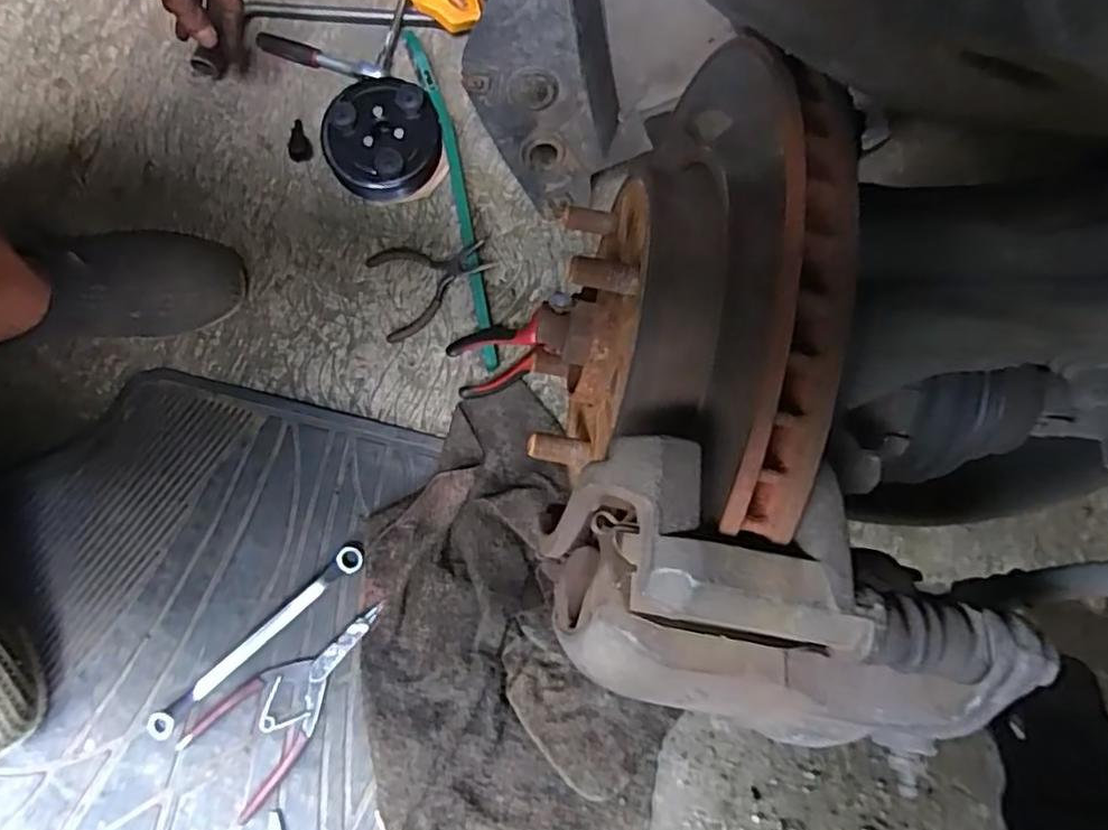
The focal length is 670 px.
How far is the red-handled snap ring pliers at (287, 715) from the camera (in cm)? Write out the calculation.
Edge pixels: (381, 605), (238, 824)
Real size across the line of sight: about 21.7 cm
Size in the image = sqrt((381 - 238)^2 + (824 - 605)^2) = 262 px
Depth = focal length * real size / size in the image = 670 * 21.7 / 262 = 55.5 cm
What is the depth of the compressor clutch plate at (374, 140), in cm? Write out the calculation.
Edge pixels: (382, 76), (382, 204)
Real size across the line of sight: about 12.2 cm
Size in the image = 204 - 76 = 128 px
Depth = focal length * real size / size in the image = 670 * 12.2 / 128 = 63.9 cm
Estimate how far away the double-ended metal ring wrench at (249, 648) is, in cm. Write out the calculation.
Edge pixels: (150, 735), (362, 548)
Real size across the line of sight: about 23.9 cm
Size in the image = sqrt((362 - 150)^2 + (735 - 548)^2) = 283 px
Depth = focal length * real size / size in the image = 670 * 23.9 / 283 = 56.6 cm
